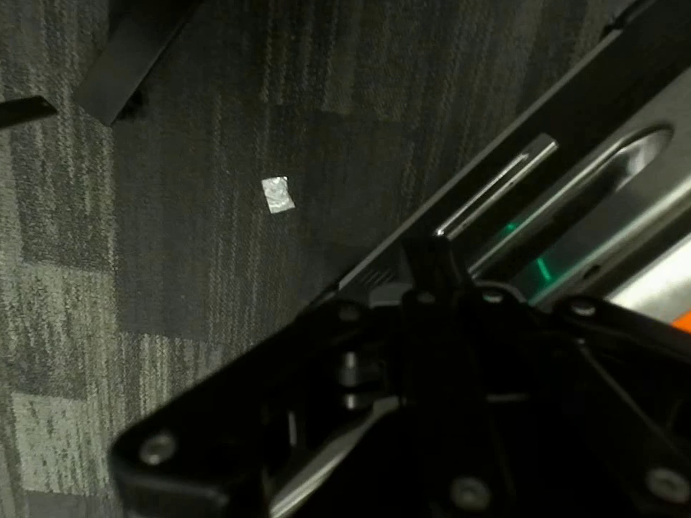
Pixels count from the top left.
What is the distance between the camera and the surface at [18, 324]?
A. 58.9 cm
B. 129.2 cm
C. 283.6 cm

B. 129.2 cm

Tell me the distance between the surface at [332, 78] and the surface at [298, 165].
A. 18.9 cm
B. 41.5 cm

A. 18.9 cm

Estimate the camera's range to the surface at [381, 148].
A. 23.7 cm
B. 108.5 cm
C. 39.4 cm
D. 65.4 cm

B. 108.5 cm

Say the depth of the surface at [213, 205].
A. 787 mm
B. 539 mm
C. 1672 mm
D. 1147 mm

D. 1147 mm

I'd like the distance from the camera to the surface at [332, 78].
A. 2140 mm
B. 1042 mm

B. 1042 mm

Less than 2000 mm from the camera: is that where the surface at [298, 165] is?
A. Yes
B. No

A. Yes

